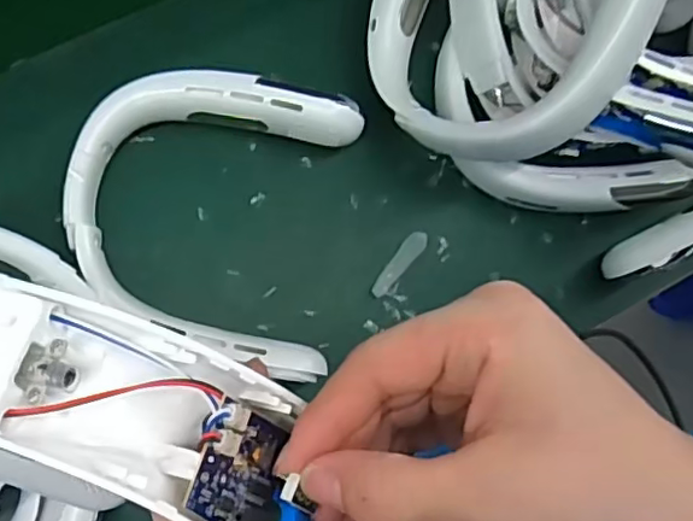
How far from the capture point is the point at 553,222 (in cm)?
60.7

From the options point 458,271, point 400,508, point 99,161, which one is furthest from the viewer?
point 458,271

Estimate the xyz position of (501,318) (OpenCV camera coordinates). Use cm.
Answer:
(3.9, 1.6, 18.2)

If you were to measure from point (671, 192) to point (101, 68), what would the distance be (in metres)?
0.46

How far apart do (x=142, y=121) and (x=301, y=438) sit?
0.37 meters

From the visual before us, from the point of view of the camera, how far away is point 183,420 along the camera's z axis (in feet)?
0.61

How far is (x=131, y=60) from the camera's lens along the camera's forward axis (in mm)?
551

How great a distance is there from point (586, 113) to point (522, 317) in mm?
343

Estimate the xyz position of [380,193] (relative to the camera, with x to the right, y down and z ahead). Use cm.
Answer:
(2.4, -5.1, 57.1)

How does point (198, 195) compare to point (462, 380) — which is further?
point (198, 195)

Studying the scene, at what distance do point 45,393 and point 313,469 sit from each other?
2.90 inches

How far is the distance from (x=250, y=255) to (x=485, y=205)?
0.20m

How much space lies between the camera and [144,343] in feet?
0.59

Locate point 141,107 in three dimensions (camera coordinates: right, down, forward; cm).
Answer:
(-14.6, -10.5, 49.6)

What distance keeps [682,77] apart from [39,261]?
0.45 m

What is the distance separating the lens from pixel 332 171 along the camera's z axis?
563 millimetres

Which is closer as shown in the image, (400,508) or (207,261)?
(400,508)

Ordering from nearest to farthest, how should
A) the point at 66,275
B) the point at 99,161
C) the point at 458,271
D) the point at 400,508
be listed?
the point at 400,508 < the point at 66,275 < the point at 99,161 < the point at 458,271

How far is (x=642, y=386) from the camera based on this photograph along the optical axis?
1.901 ft

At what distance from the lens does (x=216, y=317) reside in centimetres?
53.0

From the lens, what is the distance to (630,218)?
1.977ft

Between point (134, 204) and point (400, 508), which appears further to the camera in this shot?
point (134, 204)

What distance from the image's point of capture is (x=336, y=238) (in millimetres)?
560
